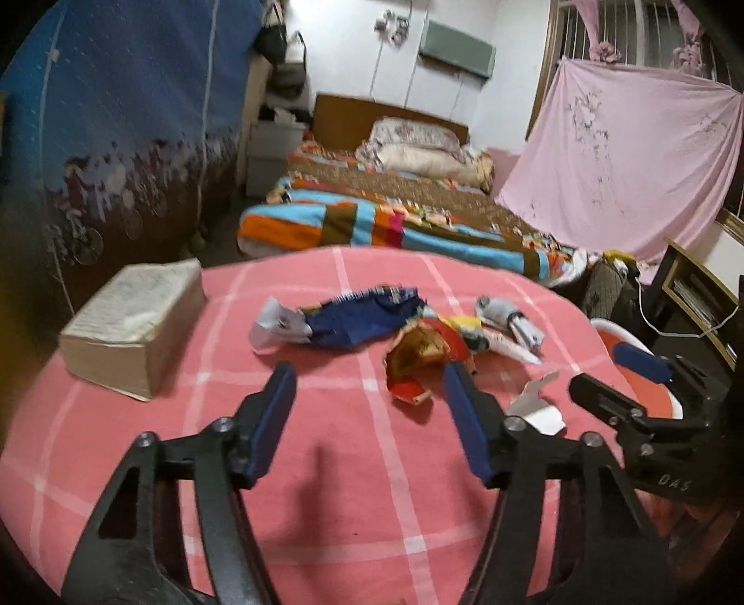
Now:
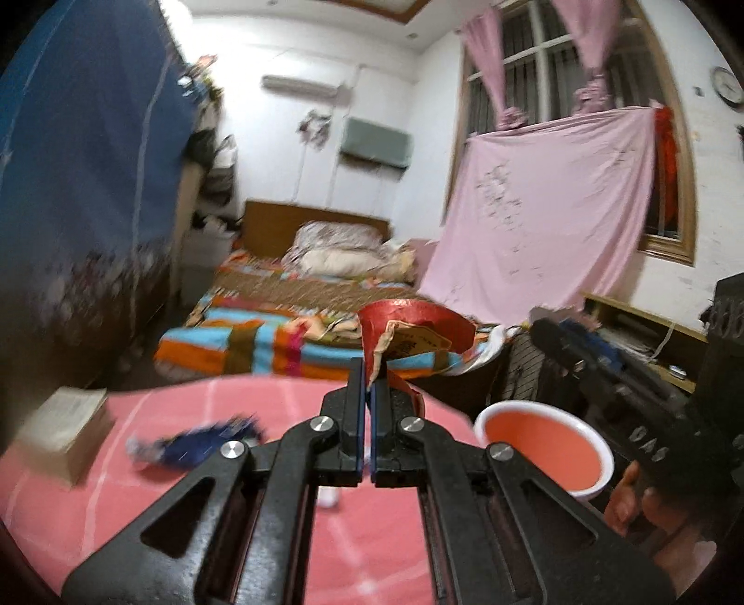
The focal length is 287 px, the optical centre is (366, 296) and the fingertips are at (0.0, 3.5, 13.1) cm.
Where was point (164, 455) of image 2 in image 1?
[311, 329]
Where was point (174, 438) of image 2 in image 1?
[319, 306]
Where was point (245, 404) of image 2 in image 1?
[383, 274]
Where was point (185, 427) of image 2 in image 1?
[323, 295]
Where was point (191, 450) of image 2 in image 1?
[342, 322]
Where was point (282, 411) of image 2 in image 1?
[432, 283]
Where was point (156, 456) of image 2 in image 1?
[304, 330]
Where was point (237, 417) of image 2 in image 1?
[385, 286]
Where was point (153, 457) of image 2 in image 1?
[300, 330]
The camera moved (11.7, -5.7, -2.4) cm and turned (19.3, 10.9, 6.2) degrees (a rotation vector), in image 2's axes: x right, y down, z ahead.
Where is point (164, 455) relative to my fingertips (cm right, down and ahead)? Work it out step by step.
In image 1: (311, 329)
Lens distortion: too large to triangulate
Depth ≈ 17.7 cm
Right of the camera ≈ -18.0 cm
Down from the camera ≈ 14.1 cm
From the fingertips = (right, down, depth) - fingertips = (-18.0, 14.1, 17.7) - (0.0, 3.5, 13.1) = (-18.0, 10.6, 4.6) cm
Would the fingertips close on that exact spot? no
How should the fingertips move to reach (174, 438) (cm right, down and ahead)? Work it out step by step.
In image 1: (319, 306)
Lens distortion: too large to triangulate
Depth ≈ 20.6 cm
Right of the camera ≈ -18.8 cm
Down from the camera ≈ 13.8 cm
From the fingertips = (right, down, depth) - fingertips = (-18.8, 13.8, 20.6) - (0.0, 3.5, 13.1) = (-18.8, 10.3, 7.5) cm
Would the fingertips close on that exact spot? no
